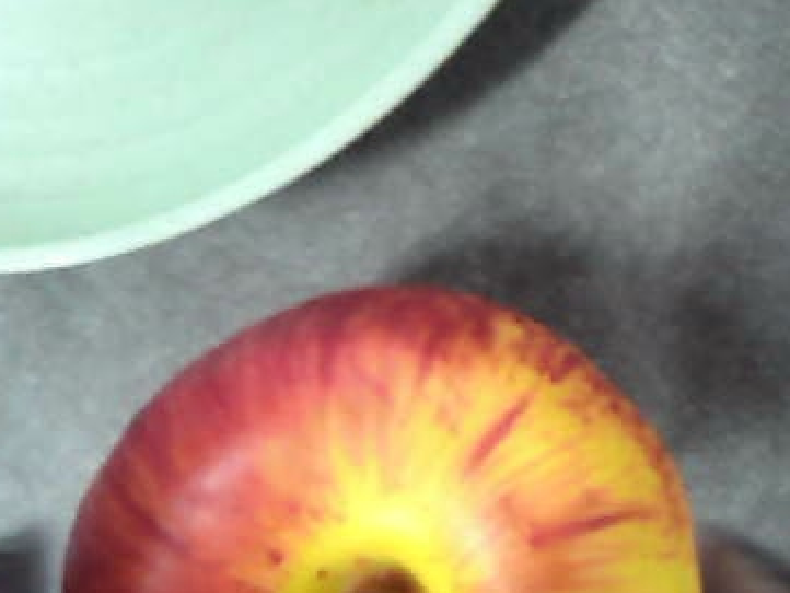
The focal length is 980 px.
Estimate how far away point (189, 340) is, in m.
0.163
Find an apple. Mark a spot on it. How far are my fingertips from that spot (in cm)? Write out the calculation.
Where the fingertips would meet: at (375, 548), depth ≈ 13.4 cm
Apple: at (381, 556), depth ≈ 9.8 cm
Ahead = object depth - fingertip depth = 9.8 - 13.4 = -3.6 cm
Right of the fingertips ≈ 0.1 cm
Down from the fingertips ≈ -0.6 cm
Straight-line distance = sqrt(ahead^2 + right^2 + down^2) = sqrt((-3.6)^2 + 0.1^2 + (-0.6)^2) = 3.7 cm
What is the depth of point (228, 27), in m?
0.149
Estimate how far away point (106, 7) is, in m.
0.154
